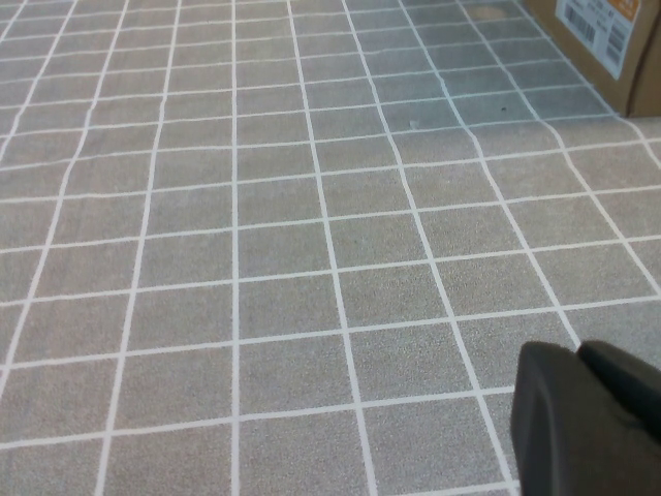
Q: Compute the norm of the vector from the spot at <140, 171> to the spot at <219, 178>. [m]
A: Just about 0.049 meters.
Q: Compute the norm of the vector from the spot at <79, 261> to the spot at <170, 126>. [m]
A: Just about 0.131 meters.
Q: Compute the norm of the vector from the spot at <134, 21> to the spot at <489, 333>. [m]
A: Just about 0.426 meters.
Q: I need to know: is the spot at <140, 171> nearer the camera than the spot at <489, 333> is? Answer yes or no.
A: No
Q: What is the distance between the camera and the spot at <404, 371>? [m]
A: Around 0.257 meters.
